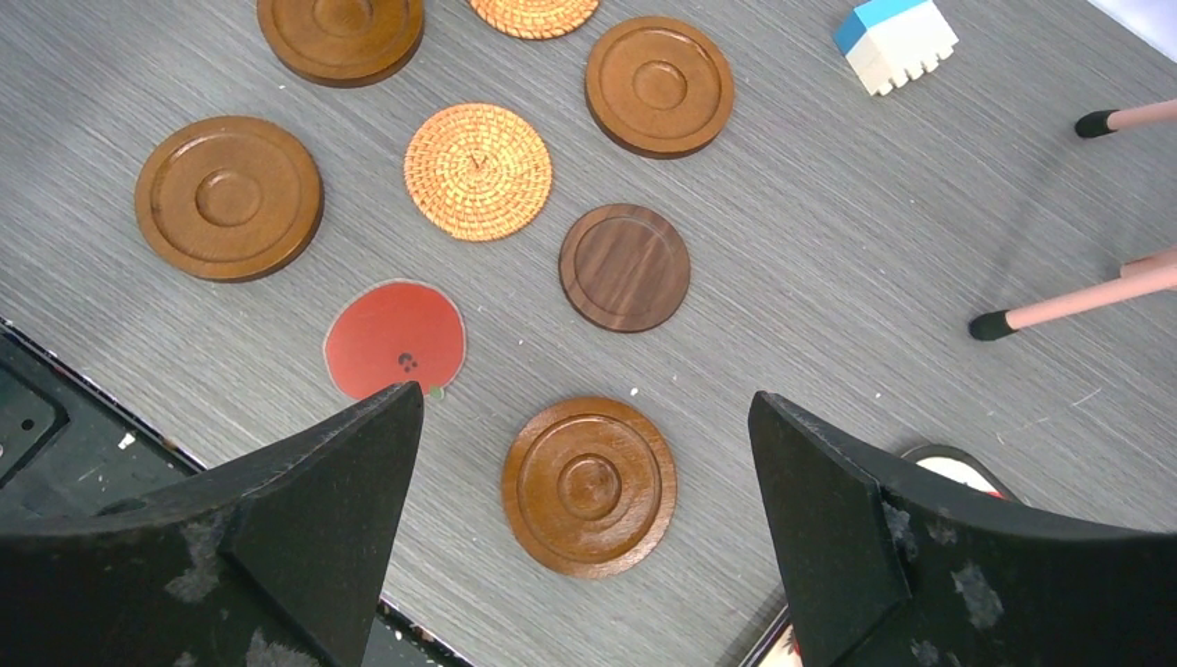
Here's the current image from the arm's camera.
Is the width of the woven straw coaster at [476, 159] over 0.05 meters?
Options: No | Yes
Answer:
Yes
From the large brown coaster at [590, 482], which vertical direction in the image leads to the woven straw coaster at [476, 159]? Say up or down.
Options: up | down
Answer:
up
Check this for me: is the large brown coaster at [590, 482] narrower than 0.07 meters?
Options: Yes | No
Answer:
No
How far should the dark brown round wooden coaster at [623, 253] move left/right, up/down and forward/back, in the camera's frame, to reach where the woven straw coaster at [476, 159] is?
Options: left by 0.099 meters, then up by 0.064 meters, then back by 0.001 meters | right by 0.099 meters, then up by 0.064 meters, then back by 0.001 meters | right by 0.099 meters, then down by 0.064 meters, then back by 0.001 meters | left by 0.099 meters, then down by 0.064 meters, then back by 0.001 meters
Answer:
left by 0.099 meters, then up by 0.064 meters, then back by 0.001 meters
